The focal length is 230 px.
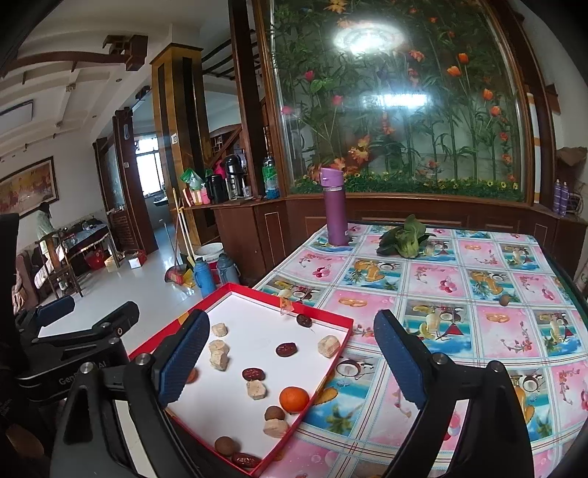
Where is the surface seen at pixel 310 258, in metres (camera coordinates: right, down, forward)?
(0.049, 0.026, 0.589)

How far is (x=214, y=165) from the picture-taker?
2026 mm

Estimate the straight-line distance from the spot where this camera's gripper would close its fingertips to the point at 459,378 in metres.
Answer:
0.096

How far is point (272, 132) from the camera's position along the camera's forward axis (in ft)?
4.817

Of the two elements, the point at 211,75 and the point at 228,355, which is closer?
the point at 228,355

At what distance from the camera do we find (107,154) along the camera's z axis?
304.5cm

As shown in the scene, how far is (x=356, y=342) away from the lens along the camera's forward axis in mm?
309

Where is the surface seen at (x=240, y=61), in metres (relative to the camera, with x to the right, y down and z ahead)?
(-0.399, -1.458, 1.279)

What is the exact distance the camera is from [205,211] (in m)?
2.142

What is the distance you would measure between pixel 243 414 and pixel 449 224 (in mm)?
1424

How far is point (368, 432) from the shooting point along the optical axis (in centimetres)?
17.3

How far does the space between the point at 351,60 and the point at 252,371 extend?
1642 mm

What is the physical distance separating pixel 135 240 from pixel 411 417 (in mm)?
4068

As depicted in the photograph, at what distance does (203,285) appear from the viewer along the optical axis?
68.28 inches

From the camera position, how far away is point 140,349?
10.88 inches

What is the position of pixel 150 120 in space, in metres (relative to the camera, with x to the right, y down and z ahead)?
(-3.169, -2.884, 3.735)

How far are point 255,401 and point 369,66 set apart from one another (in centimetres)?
164.4

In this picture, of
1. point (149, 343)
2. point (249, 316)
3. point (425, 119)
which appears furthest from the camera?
point (425, 119)

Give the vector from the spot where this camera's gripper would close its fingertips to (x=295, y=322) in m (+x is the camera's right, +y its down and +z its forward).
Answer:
(0.005, 0.086, 0.234)

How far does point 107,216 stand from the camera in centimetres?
349.9

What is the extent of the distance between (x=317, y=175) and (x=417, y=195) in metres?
0.686

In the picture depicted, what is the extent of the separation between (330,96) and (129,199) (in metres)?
3.201

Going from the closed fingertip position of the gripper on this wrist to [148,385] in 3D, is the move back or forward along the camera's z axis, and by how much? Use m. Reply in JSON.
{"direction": "back", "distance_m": 0.075}

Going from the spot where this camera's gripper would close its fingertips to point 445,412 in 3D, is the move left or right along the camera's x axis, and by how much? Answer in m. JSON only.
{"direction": "right", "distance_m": 0.047}

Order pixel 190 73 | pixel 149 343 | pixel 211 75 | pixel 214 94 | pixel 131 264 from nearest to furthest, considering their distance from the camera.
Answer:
1. pixel 149 343
2. pixel 190 73
3. pixel 131 264
4. pixel 211 75
5. pixel 214 94

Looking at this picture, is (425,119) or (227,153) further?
(227,153)
